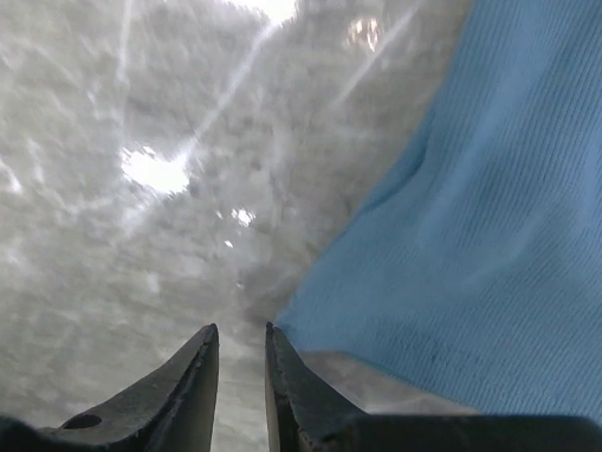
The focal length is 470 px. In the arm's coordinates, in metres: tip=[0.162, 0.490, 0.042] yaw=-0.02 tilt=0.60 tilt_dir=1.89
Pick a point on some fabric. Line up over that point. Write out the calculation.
Fabric: pixel (472, 281)
Going straight down, the gripper lands at: (258, 310)
Offset right in the image ≈ 0.073 m
Offset up in the image ≈ 0.016 m
Image right, in the arm's axes = (cos(yaw), sin(yaw)) = (cos(-0.02), sin(-0.02)) = (1.000, -0.020)
Image up, in the arm's axes = (-sin(yaw), cos(yaw)) = (0.020, 1.000)
Move = offset right × image right + offset up × image up = 0.073 × (1.000, -0.020) + 0.016 × (0.020, 1.000) = (0.073, 0.015) m
Goal = tip + move = (0.162, 0.490) + (0.073, 0.015) = (0.235, 0.505) m
Distance to move = √(0.073² + 0.015²) = 0.075 m
Lined up to begin with (within 0.02 m)? 0.075 ≥ 0.02, so no
